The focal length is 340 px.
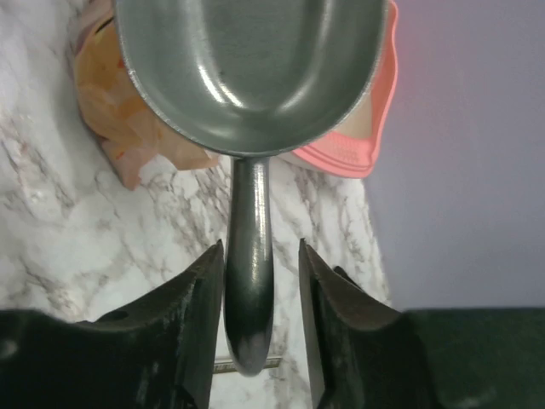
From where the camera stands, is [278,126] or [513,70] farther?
[513,70]

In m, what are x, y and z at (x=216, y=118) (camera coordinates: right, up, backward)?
(-0.020, 0.030, -0.114)

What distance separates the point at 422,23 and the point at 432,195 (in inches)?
12.98

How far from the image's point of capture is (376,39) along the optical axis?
0.101 metres

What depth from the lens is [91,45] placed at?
28.8 centimetres

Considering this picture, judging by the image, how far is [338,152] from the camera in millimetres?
551

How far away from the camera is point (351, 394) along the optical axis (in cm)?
6.0

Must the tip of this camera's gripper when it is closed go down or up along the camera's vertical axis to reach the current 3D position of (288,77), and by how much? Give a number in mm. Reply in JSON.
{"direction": "up", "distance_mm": 67}

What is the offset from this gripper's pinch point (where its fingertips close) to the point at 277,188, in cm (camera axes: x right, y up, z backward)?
(1.0, 5.0, -42.1)

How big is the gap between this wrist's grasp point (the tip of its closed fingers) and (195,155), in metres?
0.143

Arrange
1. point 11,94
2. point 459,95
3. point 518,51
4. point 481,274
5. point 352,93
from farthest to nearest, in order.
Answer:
point 481,274, point 459,95, point 518,51, point 11,94, point 352,93

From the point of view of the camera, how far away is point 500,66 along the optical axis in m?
0.558

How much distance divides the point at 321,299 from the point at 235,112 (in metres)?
0.072

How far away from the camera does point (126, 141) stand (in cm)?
34.7

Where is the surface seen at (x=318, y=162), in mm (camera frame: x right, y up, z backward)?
(67, 68, -520)

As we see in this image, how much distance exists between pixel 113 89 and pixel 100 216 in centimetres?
14.5

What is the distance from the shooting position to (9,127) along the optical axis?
0.322 meters

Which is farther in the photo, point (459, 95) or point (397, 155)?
point (397, 155)

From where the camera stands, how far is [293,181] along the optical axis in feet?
1.974

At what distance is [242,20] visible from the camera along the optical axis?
12.3 centimetres

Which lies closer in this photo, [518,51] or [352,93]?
[352,93]

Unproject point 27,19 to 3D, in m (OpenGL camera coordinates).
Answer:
(-0.256, 0.194, -0.343)

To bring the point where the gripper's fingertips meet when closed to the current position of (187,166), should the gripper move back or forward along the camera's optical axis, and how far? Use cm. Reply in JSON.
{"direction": "forward", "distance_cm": 13.2}

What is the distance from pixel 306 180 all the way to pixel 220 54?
1.687 ft

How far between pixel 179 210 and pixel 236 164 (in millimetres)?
342

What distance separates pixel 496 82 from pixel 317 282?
2.107ft

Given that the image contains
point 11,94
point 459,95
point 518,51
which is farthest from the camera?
point 459,95
